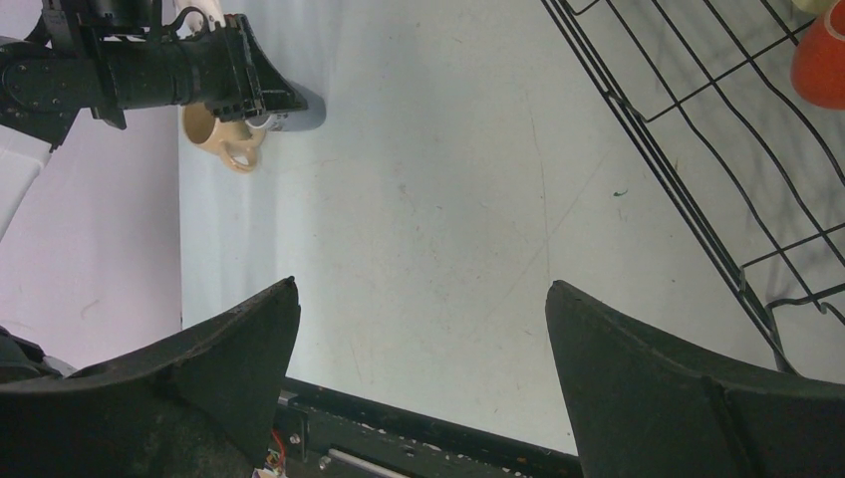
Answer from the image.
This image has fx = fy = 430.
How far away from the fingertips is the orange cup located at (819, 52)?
11.7 in
